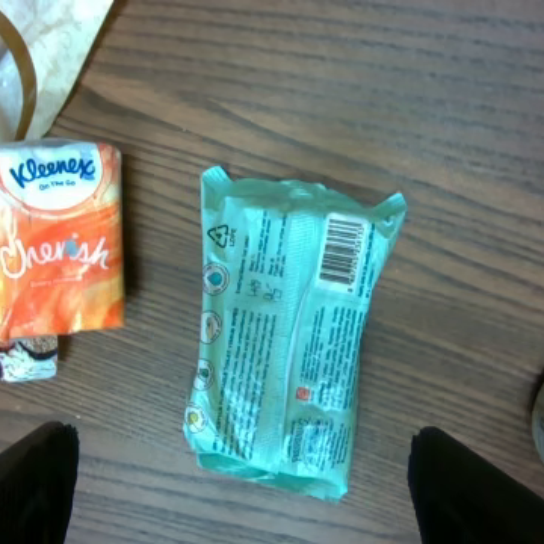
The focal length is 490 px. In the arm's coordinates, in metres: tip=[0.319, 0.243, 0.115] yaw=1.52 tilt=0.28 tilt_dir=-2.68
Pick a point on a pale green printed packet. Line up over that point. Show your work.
Pale green printed packet: pixel (299, 244)
Spot straight below the gripper: (283, 314)
Error right in the picture ≈ 0.006 m
Error up in the picture ≈ 0.027 m
Picture right, in the arm's axes = (cos(yaw), sin(yaw)) = (cos(1.52), sin(1.52)) = (0.051, 0.999)
Picture up, in the arm's axes = (-sin(yaw), cos(yaw)) = (-0.999, 0.051)
Move = error right × picture right + error up × picture up = 0.006 × (0.051, 0.999) + 0.027 × (-0.999, 0.051) = (-0.027, 0.007) m
Target = tip + move = (0.319, 0.243) + (-0.027, 0.007) = (0.292, 0.250) m
Length of the move = √((-0.027)² + 0.007²) = 0.028 m
Lined up before the move (within 0.02 m)? 0.028 ≥ 0.02, so no
